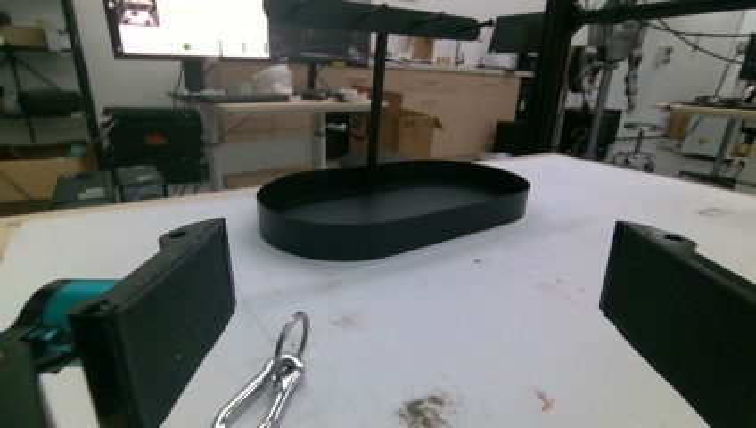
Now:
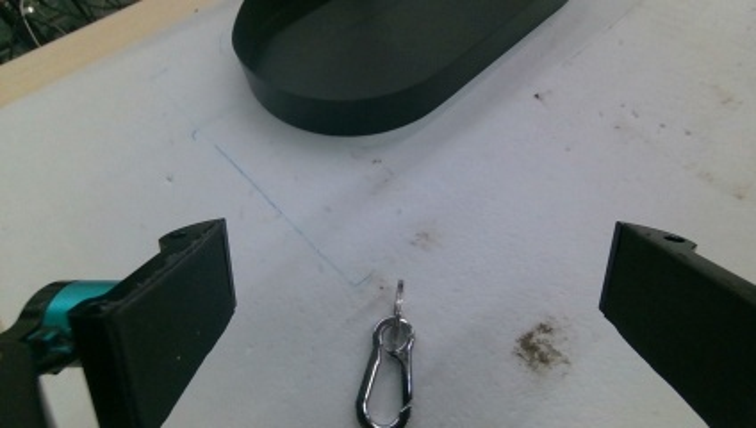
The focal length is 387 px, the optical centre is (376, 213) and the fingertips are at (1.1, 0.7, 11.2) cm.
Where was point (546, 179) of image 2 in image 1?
[469, 304]
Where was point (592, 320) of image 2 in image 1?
[488, 403]
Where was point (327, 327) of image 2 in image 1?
[229, 362]
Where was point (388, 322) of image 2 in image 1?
[283, 362]
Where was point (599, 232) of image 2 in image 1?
[509, 343]
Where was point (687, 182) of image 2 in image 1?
[597, 324]
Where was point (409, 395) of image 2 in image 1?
[274, 420]
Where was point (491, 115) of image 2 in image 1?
[435, 265]
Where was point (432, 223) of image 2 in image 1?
[358, 314]
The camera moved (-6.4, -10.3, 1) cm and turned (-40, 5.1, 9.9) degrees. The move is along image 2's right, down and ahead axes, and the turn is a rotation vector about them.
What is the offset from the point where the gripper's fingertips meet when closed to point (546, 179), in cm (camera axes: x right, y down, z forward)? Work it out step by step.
Match in image 1: (469, 304)
Lens distortion: small
Without the rotation = (469, 304) rotated by (40, -5.1, -9.9) degrees = (429, 3)
Shift in y = 3 − 179 = -176 px
Pixels from centre = 3 − 213 = -210 px
Depth = (focal length × move down − pixels from centre × move ahead) ÷ shift = (387 × (-10.3) − (-210) × 1) ÷ (-176) = (-3986.1 − (-210)) ÷ (-176) = -3776.1 ÷ (-176) = 21.5 cm
Right of the camera = (x − centre x) × depth ÷ focal length = (546 − 376) × 21.5 ÷ 387 = 9.4 cm
Down from the camera = (y − centre y) × depth ÷ focal length = (179 − 213) × 21.5 ÷ 387 = -1.9 cm
From the fingertips = (right, down, depth) − fingertips = (9.4, -1.9, 21.5) − (1.1, 0.7, 11.2) = (8.3, -2.6, 10.3) cm
Between the fingers? no
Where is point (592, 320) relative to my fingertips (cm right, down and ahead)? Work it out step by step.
Match in image 1: (488, 403)
Lens distortion: small
Without the rotation = (488, 403) rotated by (40, -5.1, -9.9) degrees = (450, 100)
Shift in y = 100 − 320 = -220 px
Pixels from centre = 100 − 213 = -113 px
Depth = (focal length × move down − pixels from centre × move ahead) ÷ shift = (387 × (-10.3) − (-113) × 1) ÷ (-220) = (-3986.1 − (-113)) ÷ (-220) = -3873.1 ÷ (-220) = 17.6 cm
Right of the camera = (x − centre x) × depth ÷ focal length = (592 − 376) × 17.6 ÷ 387 = 9.8 cm
Down from the camera = (y − centre y) × depth ÷ focal length = (320 − 213) × 17.6 ÷ 387 = 4.9 cm
From the fingertips = (right, down, depth) − fingertips = (9.8, 4.9, 17.6) − (1.1, 0.7, 11.2) = (8.7, 4.2, 6.4) cm
Between the fingers? no
